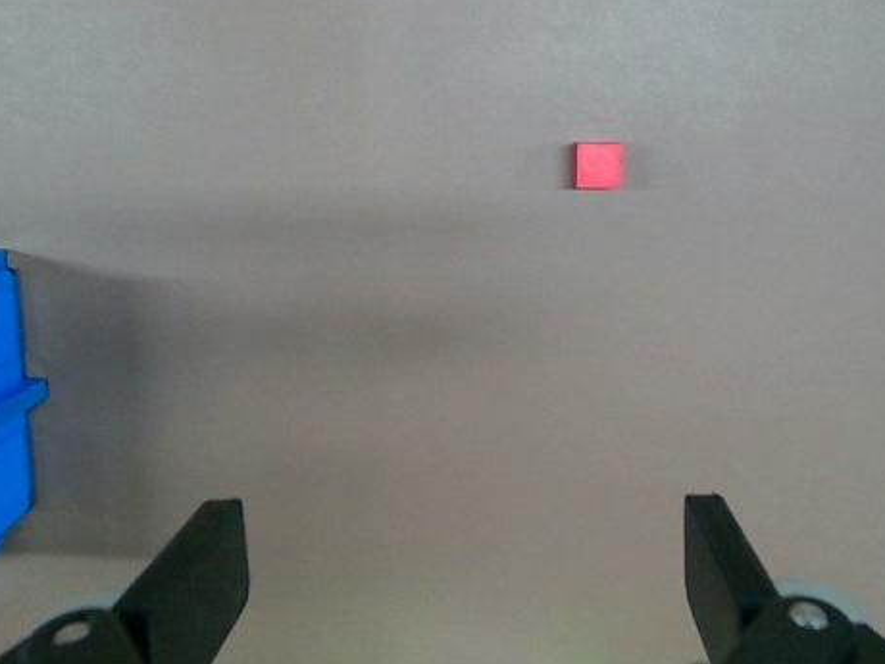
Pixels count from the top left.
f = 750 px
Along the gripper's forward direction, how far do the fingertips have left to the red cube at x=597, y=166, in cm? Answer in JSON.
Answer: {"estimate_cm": 43.0}
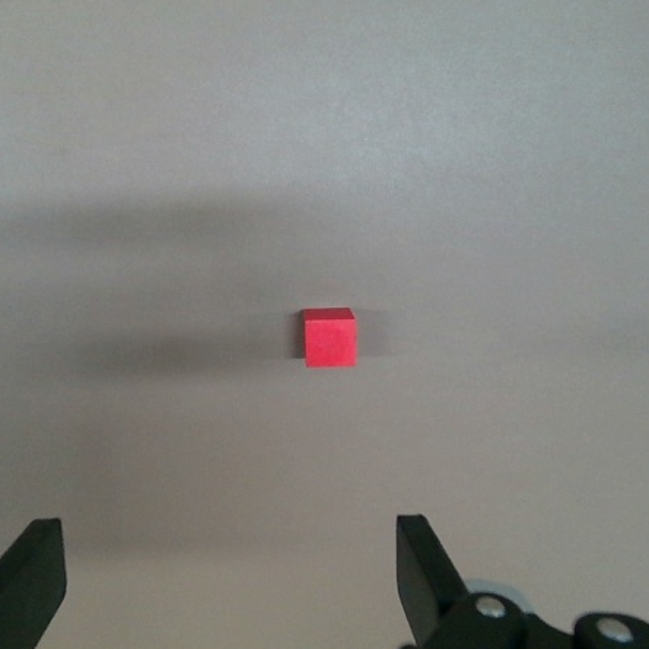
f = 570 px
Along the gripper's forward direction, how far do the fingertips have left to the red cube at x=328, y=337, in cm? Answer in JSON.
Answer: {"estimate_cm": 23.5}
